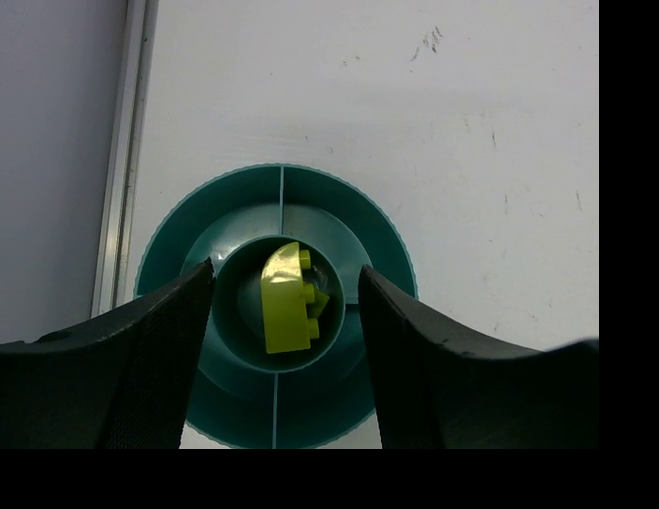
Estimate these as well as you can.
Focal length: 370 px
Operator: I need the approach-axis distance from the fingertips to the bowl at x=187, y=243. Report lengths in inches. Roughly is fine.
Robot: 2
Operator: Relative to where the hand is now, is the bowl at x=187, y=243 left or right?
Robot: left
